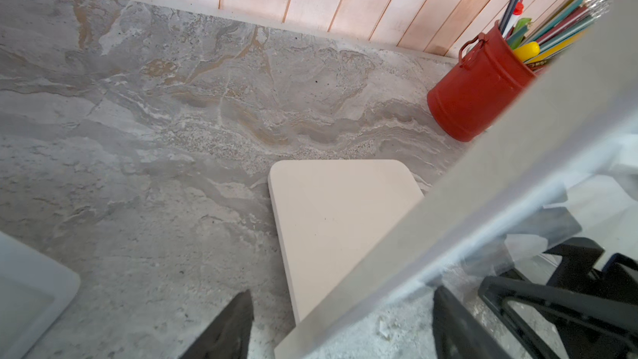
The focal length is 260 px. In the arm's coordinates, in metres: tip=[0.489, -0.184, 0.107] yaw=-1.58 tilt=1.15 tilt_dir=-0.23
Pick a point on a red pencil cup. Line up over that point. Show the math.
Red pencil cup: pixel (488, 79)
Spot straight below the gripper: (278, 321)
Offset right in the image ≈ 0.190 m
Offset up in the image ≈ 0.223 m
Image right, in the arm's axes = (cos(yaw), sin(yaw)) = (cos(-1.58), sin(-1.58)) = (-0.009, -1.000)
Image up, in the arm's axes = (-sin(yaw), cos(yaw)) = (1.000, -0.009)
Move = offset right * image right + offset up * image up = 0.190 * (-0.009, -1.000) + 0.223 * (1.000, -0.009) = (0.221, -0.192) m
New position = tip + move = (0.489, -0.184) + (0.221, -0.192) = (0.710, -0.376) m
Distance to move = sqrt(0.221^2 + (-0.192)^2) = 0.293 m
Lined up before moving (within 0.02 m)? 0.293 >= 0.02, so no
